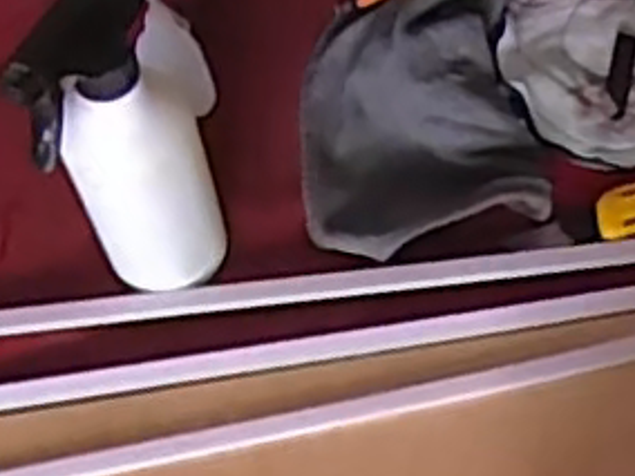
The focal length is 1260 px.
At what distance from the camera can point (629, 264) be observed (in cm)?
72.0

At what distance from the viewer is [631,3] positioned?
0.801m

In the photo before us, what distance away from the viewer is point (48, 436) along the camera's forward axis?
700 millimetres

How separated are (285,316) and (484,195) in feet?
0.437

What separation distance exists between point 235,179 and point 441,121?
5.07 inches

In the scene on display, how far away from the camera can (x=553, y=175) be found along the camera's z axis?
29.17 inches

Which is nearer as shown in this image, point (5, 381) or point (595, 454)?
point (595, 454)

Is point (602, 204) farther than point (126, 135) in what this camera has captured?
Yes

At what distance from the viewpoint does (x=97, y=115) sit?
0.608 meters

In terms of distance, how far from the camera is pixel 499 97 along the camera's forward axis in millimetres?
757

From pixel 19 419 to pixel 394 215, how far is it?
239mm

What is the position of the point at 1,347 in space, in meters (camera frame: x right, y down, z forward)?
(-0.179, 0.062, 0.732)

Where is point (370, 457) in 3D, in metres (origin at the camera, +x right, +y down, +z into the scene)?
(0.028, 0.117, 0.672)

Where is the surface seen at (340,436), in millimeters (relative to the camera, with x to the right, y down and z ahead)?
(13, 107, 678)

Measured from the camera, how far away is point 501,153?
744 millimetres

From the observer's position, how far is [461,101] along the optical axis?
751mm

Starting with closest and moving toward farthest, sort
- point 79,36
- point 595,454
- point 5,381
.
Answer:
point 79,36
point 595,454
point 5,381

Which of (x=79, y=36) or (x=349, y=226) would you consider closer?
(x=79, y=36)

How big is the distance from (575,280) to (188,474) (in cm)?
24.4

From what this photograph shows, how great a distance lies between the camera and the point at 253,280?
0.734 m

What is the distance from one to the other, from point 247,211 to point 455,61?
156 mm

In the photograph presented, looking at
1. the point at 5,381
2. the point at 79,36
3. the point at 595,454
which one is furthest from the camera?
the point at 5,381

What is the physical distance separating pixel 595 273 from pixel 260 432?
0.212 meters
